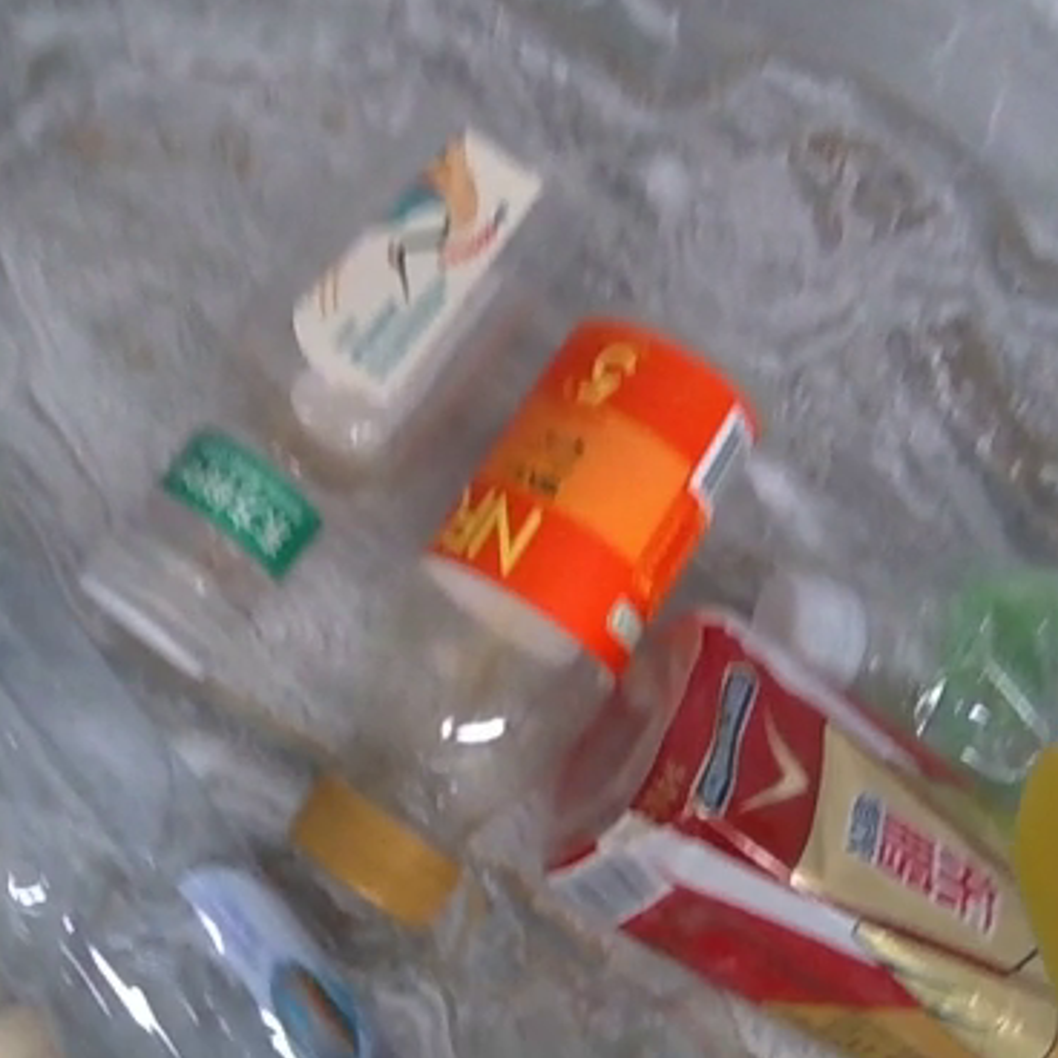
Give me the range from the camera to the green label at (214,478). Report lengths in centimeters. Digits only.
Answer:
26.9
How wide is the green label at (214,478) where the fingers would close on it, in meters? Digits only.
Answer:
0.020
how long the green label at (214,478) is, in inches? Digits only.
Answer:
1.5
